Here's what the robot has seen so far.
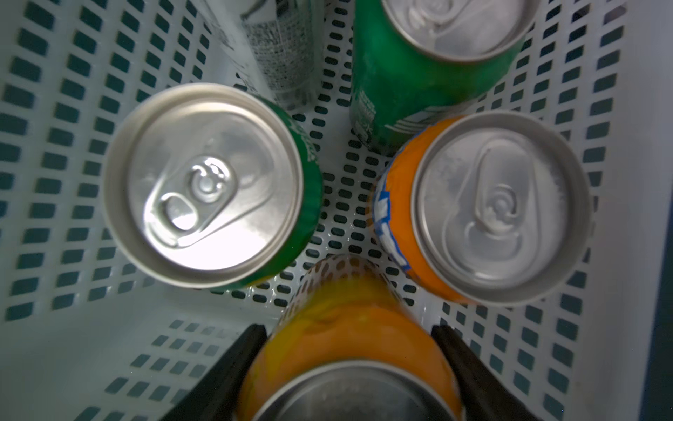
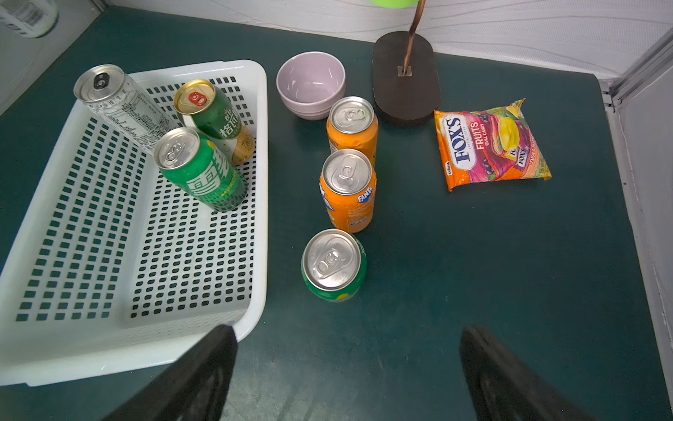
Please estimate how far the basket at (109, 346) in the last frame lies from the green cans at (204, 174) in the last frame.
about 0.184 meters
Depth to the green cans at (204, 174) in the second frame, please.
about 0.290 meters
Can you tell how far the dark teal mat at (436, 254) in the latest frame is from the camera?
about 0.345 meters
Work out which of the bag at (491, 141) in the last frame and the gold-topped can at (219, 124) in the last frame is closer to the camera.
the gold-topped can
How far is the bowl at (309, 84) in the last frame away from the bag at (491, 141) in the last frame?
about 0.333 meters
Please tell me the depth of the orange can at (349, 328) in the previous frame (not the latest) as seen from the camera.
about 0.062 meters
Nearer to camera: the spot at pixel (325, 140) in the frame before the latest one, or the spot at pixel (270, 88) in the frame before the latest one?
the spot at pixel (270, 88) in the frame before the latest one
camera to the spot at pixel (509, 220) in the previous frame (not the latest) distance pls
about 0.072 meters
